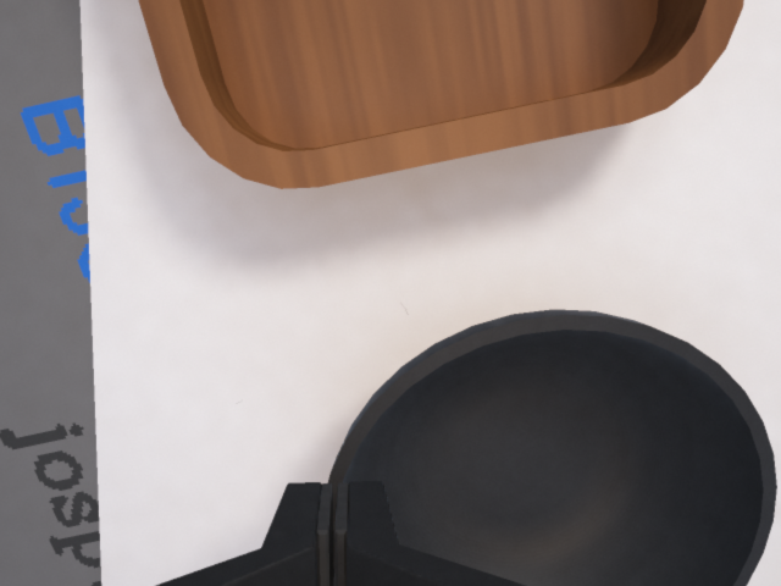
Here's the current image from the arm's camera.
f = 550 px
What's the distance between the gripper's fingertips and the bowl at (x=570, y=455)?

approx 6.8 cm

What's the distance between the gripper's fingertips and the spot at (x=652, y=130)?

approx 11.2 cm

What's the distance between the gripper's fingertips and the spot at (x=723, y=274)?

approx 11.0 cm

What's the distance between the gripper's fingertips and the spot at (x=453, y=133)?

approx 8.1 cm

